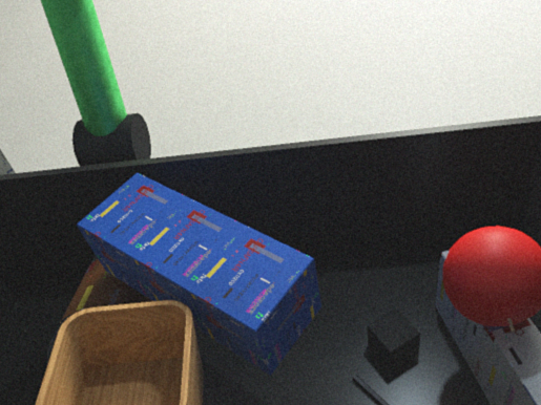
depth of the bin at (121, 392)
In cm, please. Round it. Digits only.
=> 42
depth of the box at (517, 378)
In cm, please. Round it. Digits only.
=> 41
depth of pixel (164, 193)
In cm, please. Round it. Digits only.
=> 48
depth of pixel (395, 256)
In cm, please. Round it. Digits only.
=> 62
depth of pixel (112, 252)
In cm, please. Round it. Digits only.
=> 46
depth of pixel (128, 382)
In cm, please. Round it. Digits only.
=> 43
Need depth of pixel (120, 315) from the camera. In cm, please. Round it. Digits only.
=> 41
